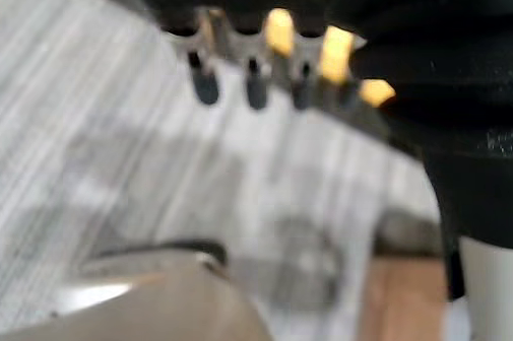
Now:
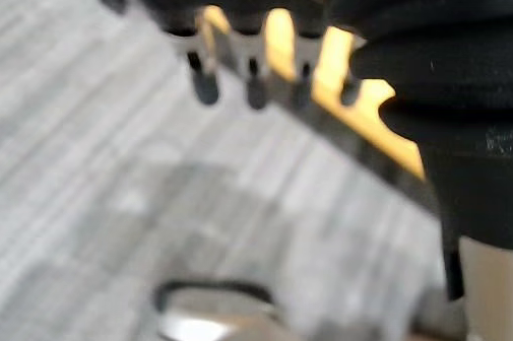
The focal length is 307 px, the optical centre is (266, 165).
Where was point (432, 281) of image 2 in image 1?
[389, 204]
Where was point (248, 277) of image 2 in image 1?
[191, 233]
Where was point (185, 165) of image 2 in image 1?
[96, 124]
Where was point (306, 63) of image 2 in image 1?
on the gripper
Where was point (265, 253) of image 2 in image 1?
[209, 205]
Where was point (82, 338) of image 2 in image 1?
hidden
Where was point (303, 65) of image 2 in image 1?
on the gripper
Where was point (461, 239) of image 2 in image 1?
on the gripper
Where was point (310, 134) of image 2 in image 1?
[240, 71]
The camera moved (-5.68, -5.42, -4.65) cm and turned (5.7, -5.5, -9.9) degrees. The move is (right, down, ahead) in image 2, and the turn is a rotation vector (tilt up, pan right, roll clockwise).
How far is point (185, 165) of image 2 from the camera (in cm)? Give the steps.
Same point in image 1: (96, 124)
Lens distortion: small
Without the rotation = (96, 124) rotated by (-5.7, 5.5, 9.9) degrees = (141, 131)
Shift in x = 141 - 185 = -44 px
Pixels from centre = 141 - 266 = -125 px
Depth = (focal length × move right - pixels from centre × move ahead) / shift = (307 × (-5.68) - (-125) × (-4.65)) / (-44) = (-1743.76 - 581.25) / (-44) = -2325.01 / (-44) = 52.8 cm
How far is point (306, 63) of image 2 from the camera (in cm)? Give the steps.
Same point in image 1: it moves with the camera, so can't triangulate
Depth ≈ 15.2 cm
